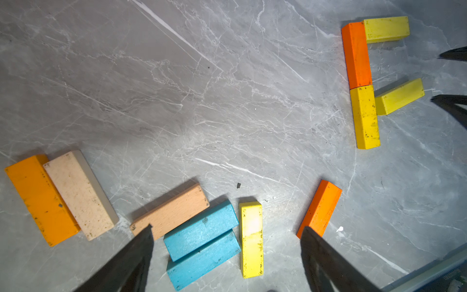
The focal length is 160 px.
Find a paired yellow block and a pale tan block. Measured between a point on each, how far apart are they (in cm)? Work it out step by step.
Paired yellow block: pixel (399, 96), depth ≈ 26.2 cm
Pale tan block: pixel (68, 170), depth ≈ 17.1 cm
Gap across the image ≈ 45.3 cm
Depth gap = 26.2 - 17.1 = 9.1 cm
Straight-line distance = √(gap across the image² + depth gap²) = √(45.3² + 9.1²) = 46.2 cm
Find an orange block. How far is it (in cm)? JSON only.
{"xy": [326, 197], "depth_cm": 23.9}
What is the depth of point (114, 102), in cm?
19.2
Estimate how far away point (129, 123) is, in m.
0.196
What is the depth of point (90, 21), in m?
0.186
